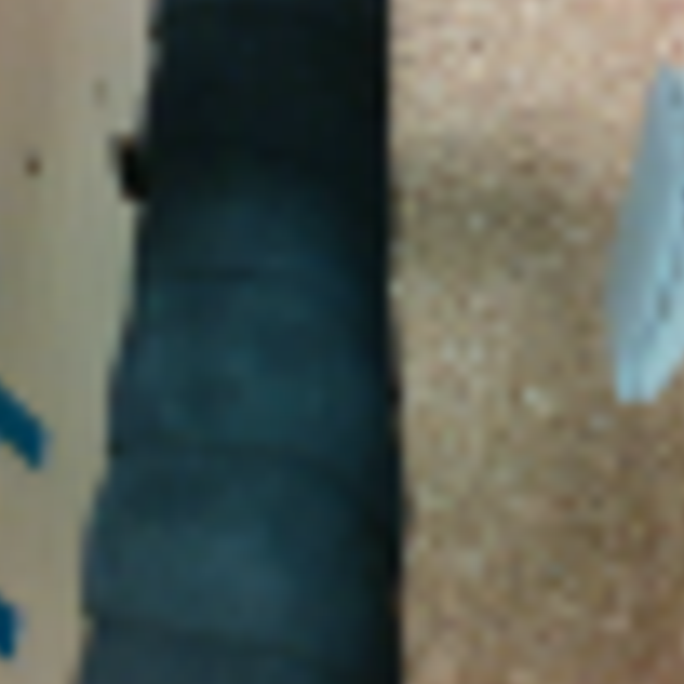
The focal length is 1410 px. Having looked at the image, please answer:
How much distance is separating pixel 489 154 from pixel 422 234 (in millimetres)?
27

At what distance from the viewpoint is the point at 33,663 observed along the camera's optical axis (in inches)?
9.21

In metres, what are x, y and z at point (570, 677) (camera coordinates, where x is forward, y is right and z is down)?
(0.273, 0.044, 0.064)

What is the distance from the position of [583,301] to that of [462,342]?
0.028 m

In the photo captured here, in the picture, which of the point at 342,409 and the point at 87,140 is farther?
the point at 87,140

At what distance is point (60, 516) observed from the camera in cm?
24.6

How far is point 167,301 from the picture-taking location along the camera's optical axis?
14.5cm

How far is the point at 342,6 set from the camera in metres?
0.164

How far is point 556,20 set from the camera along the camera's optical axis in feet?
1.156

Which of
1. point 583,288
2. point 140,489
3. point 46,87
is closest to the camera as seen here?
point 140,489

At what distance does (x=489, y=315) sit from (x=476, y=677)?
0.082m

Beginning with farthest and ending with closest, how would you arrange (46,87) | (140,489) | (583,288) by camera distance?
(583,288)
(46,87)
(140,489)

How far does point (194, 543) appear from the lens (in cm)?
12.9

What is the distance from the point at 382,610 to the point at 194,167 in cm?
5.2

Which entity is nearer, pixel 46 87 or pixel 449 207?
pixel 46 87

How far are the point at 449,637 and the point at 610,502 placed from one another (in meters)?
0.042

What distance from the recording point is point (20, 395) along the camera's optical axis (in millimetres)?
236

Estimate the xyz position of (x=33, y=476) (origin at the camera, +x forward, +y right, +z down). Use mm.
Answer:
(238, -52, 23)

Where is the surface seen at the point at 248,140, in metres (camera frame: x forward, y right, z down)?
(0.152, -0.010, -0.022)

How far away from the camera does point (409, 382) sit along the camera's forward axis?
12.35 inches

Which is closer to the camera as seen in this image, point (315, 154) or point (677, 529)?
point (315, 154)

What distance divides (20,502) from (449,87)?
0.168 meters

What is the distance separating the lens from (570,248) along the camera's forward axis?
1.048ft
